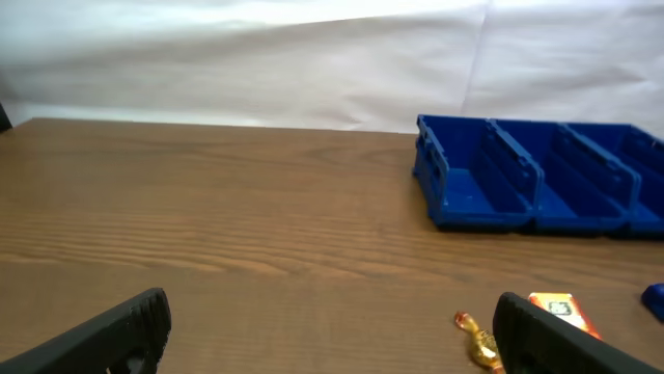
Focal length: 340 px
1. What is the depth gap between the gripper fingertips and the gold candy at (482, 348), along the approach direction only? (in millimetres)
I'd say 107 millimetres.
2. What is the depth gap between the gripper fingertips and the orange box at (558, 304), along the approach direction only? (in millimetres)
I'd say 147 millimetres.
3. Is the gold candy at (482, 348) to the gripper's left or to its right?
Should be right.
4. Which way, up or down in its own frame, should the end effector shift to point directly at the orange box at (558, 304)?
It's down in the gripper's frame.
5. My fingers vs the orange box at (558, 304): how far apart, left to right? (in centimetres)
18.6 centimetres right or so.
